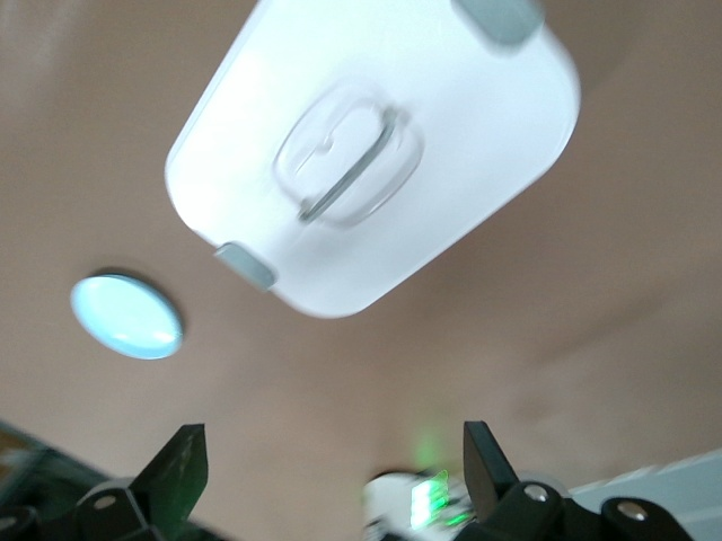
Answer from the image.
<question>Please report the distance between the lens and pixel <310, 292>. [inches] No need to be exact.</question>
<answer>18 inches</answer>
<question>Please report the distance between the lens and pixel <335, 52>. [inches] No need to be exact.</question>
<answer>12 inches</answer>
<question>Please report the distance between the lens and pixel <135, 251>. [inches] No need to be exact.</question>
<answer>26 inches</answer>
<question>Please report the distance between the lens and pixel <232, 148>. [inches] No need to be exact.</question>
<answer>15 inches</answer>
<question>Please report the distance between the lens and pixel <170, 495>. [inches] No need to be exact.</question>
<answer>5 inches</answer>
